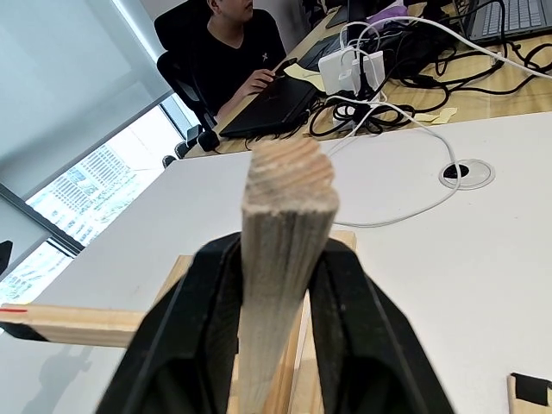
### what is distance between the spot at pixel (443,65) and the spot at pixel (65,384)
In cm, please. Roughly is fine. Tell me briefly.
Best guess: 87 cm.

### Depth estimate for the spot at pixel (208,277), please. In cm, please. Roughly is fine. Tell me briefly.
It's 7 cm away.

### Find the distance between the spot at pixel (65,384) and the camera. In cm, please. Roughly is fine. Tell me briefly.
Depth: 35 cm.

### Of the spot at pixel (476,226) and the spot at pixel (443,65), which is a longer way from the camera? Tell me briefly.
The spot at pixel (443,65) is further away.

